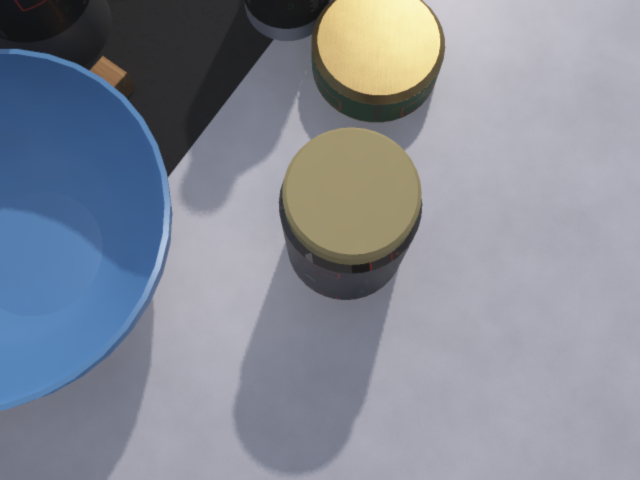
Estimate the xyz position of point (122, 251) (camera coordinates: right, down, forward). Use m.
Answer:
(-0.122, 0.007, 0.408)

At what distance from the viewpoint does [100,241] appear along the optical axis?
1.358 ft

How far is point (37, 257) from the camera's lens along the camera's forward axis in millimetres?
411

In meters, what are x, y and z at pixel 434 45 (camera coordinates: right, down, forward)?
(0.072, -0.122, 0.414)

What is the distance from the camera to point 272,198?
1.397 ft

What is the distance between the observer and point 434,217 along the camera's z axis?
1.385 ft

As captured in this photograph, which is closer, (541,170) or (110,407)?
(110,407)

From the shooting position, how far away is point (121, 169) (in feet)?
1.329

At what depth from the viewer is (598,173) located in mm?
429

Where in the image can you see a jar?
(349, 211)

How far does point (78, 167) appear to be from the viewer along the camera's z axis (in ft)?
1.374

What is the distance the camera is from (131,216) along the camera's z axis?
40.7cm

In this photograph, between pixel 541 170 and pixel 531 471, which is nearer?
pixel 531 471

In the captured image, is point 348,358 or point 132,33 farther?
point 132,33

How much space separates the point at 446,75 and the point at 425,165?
0.067m

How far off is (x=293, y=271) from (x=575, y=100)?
8.70 inches

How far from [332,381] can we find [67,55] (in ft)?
0.888

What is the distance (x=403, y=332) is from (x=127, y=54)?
0.863ft
